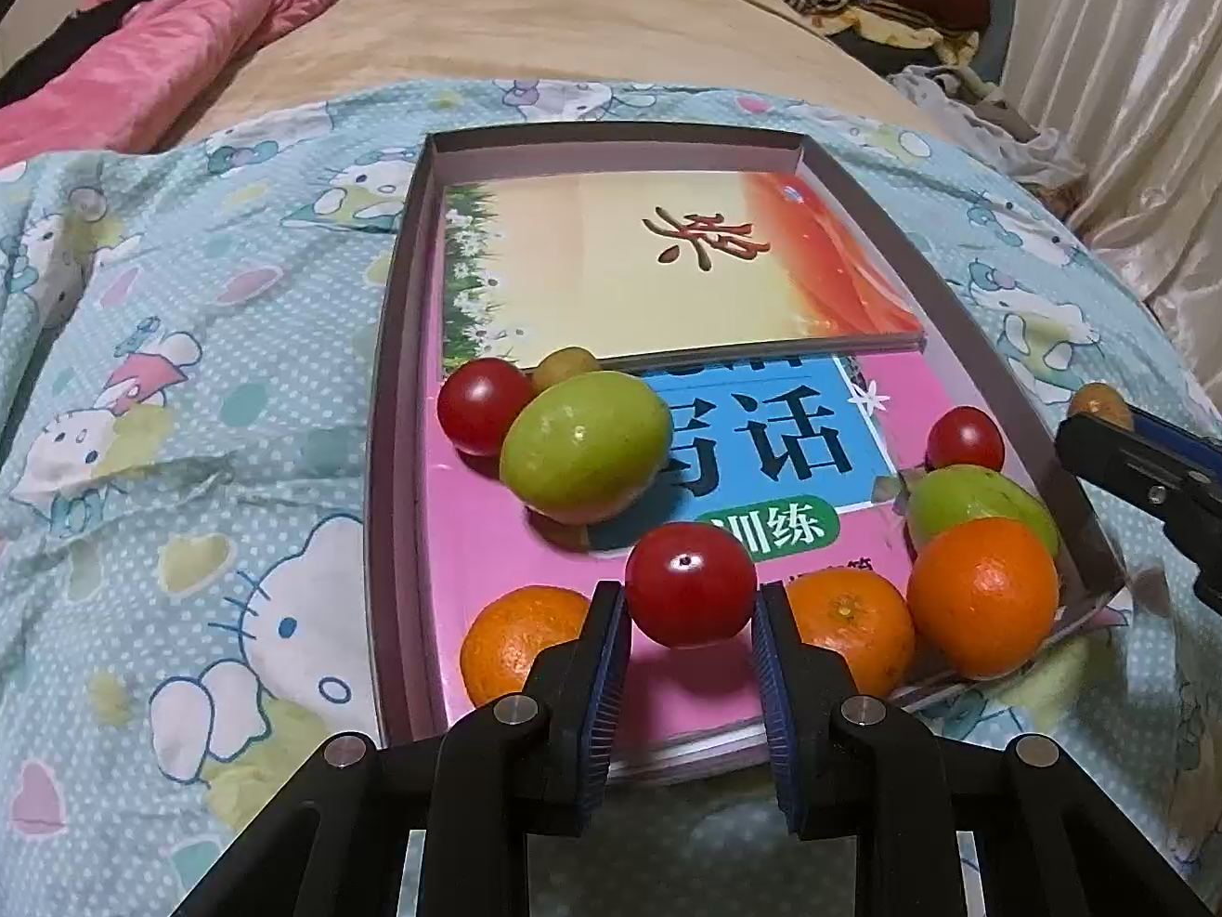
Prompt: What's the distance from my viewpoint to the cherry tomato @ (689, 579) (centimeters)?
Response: 10.7 cm

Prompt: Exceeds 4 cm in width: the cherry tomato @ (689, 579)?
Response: no

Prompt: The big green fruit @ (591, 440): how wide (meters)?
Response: 0.045 m

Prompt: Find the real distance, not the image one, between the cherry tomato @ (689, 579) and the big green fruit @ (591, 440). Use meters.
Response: 0.053 m

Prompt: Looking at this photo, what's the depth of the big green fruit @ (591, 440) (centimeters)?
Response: 14.5 cm

